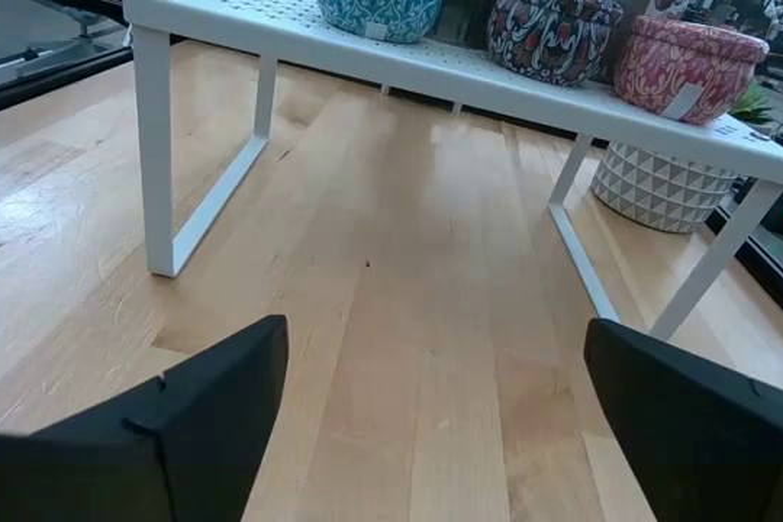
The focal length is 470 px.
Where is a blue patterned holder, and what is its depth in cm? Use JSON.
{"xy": [379, 26], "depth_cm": 21.1}
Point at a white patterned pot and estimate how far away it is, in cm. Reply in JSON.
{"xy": [666, 190], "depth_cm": 48.0}
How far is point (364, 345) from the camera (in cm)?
27.7
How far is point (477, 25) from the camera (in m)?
0.256
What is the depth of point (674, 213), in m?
0.490
